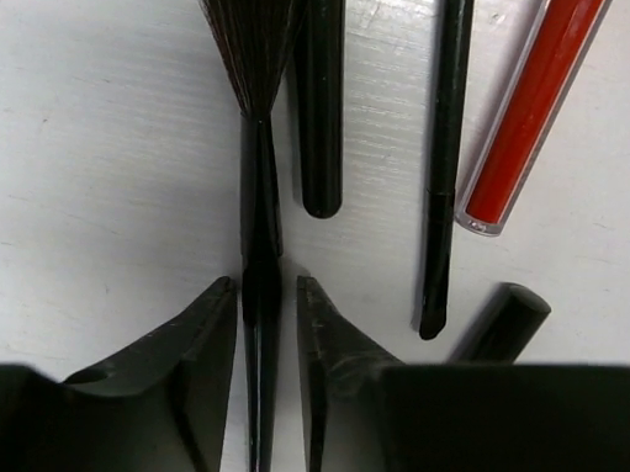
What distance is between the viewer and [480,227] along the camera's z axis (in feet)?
0.45

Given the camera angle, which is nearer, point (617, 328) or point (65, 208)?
point (65, 208)

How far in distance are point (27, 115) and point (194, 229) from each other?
5.3cm

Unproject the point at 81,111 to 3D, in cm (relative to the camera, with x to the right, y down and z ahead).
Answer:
(-6.1, -3.3, 12.3)

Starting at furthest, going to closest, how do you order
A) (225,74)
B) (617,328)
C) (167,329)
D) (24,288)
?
(617,328), (24,288), (225,74), (167,329)

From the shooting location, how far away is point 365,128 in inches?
5.11

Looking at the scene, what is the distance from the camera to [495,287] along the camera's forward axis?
0.509 feet

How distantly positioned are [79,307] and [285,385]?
7.3cm

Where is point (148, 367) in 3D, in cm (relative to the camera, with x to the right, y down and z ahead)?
(-2.7, 2.1, 7.6)

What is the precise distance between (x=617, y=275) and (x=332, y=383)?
0.413 ft

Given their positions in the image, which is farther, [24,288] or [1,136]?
[24,288]

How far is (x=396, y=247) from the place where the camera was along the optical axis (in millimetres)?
146

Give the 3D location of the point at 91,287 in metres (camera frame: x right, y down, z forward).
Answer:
(-0.069, 0.016, 0.146)

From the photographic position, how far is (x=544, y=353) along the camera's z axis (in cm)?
16.8

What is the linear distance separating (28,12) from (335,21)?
7.4 centimetres

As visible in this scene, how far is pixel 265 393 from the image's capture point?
0.16 meters

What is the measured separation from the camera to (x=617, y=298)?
0.16 meters

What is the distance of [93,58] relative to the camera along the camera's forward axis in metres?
0.12

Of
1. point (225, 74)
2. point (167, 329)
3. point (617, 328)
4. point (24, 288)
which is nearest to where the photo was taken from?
point (167, 329)

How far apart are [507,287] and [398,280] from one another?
3.5 cm

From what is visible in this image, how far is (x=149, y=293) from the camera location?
148mm

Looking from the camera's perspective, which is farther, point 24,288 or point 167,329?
point 24,288

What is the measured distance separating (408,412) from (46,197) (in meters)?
0.13
